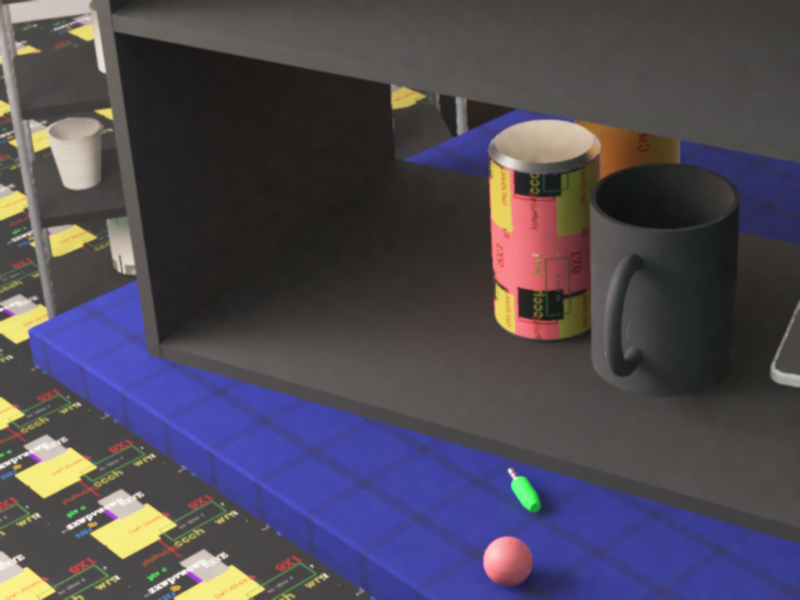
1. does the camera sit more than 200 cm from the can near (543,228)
No.
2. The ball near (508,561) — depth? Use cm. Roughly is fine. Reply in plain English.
The image puts the ball near (508,561) at a depth of 96 cm.
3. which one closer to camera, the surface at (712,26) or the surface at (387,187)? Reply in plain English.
Of the surface at (387,187) and the surface at (712,26), the one nearer the lens is the surface at (712,26).
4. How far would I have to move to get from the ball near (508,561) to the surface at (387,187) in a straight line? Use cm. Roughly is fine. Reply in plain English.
The Euclidean distance from the ball near (508,561) to the surface at (387,187) measures 45 cm.
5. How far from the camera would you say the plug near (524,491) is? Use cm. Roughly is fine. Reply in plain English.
Relative to the camera, the plug near (524,491) sits at a depth of 103 cm.
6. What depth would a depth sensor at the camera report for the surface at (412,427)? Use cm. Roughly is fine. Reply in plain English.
From where the picture was taken, the surface at (412,427) is about 110 cm away.
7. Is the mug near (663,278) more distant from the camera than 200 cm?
No.
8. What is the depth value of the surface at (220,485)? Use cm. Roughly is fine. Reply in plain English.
From the viewpoint of this photo, the surface at (220,485) is 110 cm away.
